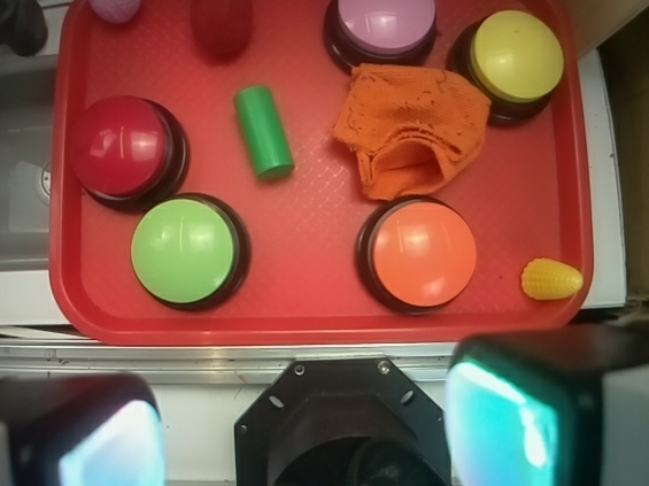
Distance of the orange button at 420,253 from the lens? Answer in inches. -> 10.1 inches
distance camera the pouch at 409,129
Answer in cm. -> 26.2 centimeters
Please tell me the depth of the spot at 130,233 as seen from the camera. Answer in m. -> 0.282 meters
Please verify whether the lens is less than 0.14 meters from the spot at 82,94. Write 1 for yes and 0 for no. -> 0
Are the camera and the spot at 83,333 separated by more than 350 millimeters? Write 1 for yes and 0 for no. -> 0
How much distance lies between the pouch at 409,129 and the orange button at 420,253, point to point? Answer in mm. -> 85 millimeters
